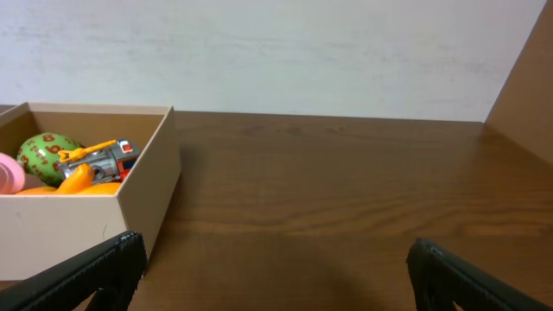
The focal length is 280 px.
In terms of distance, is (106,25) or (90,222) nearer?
(90,222)

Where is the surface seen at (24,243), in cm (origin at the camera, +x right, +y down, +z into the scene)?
(-20.6, 7.4, 23.0)

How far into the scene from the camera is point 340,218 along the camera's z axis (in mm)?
351

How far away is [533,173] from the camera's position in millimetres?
470

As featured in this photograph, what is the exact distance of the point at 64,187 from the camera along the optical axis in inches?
10.74

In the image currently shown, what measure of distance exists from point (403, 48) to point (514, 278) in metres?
0.447

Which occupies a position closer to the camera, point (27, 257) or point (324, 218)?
point (27, 257)

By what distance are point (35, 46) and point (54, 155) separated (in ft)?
1.227

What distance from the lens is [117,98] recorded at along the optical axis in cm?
60.6

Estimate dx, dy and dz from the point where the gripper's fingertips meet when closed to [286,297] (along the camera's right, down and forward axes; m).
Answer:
(0.012, 0.097, 0.162)

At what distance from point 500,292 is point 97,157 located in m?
0.348

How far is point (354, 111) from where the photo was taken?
0.638 m

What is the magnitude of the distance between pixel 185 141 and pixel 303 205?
0.254m

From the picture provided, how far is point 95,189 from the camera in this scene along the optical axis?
279 mm

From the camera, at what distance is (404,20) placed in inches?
21.37

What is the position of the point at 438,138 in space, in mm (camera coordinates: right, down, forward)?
(335, -32, 567)

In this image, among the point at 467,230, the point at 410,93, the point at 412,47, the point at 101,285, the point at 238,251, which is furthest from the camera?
the point at 410,93

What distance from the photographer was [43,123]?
371 millimetres

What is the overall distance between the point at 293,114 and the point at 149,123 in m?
0.337

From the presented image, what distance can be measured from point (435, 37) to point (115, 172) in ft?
2.026

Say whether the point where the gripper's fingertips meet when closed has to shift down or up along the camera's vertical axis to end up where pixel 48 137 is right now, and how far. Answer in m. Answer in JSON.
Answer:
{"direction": "up", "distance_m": 0.055}

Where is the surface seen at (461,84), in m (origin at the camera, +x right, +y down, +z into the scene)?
(0.414, -0.154, 0.612)

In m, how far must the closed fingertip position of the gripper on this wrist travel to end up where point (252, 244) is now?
0.224

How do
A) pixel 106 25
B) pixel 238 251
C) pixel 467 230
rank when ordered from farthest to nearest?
pixel 106 25, pixel 467 230, pixel 238 251

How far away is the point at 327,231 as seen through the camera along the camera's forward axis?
330mm

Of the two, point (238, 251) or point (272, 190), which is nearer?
point (238, 251)

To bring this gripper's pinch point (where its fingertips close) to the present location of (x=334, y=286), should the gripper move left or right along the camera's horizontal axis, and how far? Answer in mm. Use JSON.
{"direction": "right", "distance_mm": 59}
